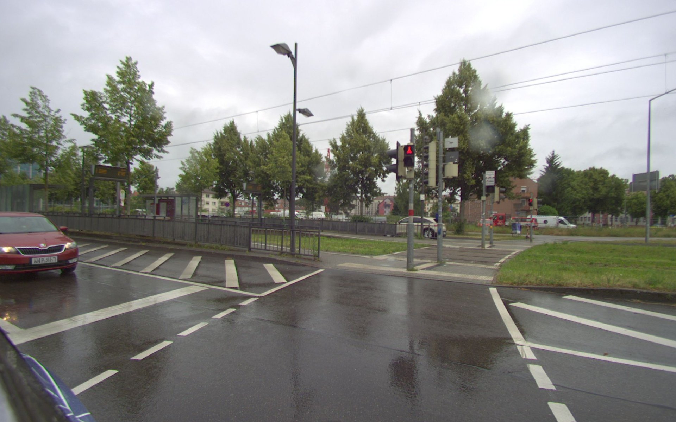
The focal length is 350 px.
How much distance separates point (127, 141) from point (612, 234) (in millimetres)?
41781

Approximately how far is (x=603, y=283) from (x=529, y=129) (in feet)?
83.7

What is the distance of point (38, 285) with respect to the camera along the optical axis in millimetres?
7414

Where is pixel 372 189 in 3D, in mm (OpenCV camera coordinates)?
(4164, -2115, 36828)

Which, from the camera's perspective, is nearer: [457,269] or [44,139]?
[457,269]

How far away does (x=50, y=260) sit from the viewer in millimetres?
8034

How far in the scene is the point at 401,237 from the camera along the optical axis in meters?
21.7

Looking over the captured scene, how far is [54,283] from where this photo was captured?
723 centimetres

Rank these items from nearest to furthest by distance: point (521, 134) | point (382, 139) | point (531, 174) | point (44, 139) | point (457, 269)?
point (457, 269), point (44, 139), point (521, 134), point (531, 174), point (382, 139)

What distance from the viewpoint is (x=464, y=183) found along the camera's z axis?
31473 millimetres

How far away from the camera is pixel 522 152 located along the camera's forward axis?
26634 millimetres

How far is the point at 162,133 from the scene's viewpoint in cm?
1698

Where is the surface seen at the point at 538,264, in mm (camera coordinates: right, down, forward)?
(5780, 1508, 9882)

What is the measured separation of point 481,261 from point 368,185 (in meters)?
26.4

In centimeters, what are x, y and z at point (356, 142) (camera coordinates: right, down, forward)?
(231, -640, 3438)

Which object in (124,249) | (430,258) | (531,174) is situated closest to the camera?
(430,258)

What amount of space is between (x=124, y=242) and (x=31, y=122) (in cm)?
1262

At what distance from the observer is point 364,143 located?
34307 millimetres

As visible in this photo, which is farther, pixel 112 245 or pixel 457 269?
pixel 112 245

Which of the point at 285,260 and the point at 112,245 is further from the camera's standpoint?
the point at 112,245

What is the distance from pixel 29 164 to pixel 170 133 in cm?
1081

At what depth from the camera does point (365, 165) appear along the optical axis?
35.5 meters

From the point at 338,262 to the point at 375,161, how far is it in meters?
24.3
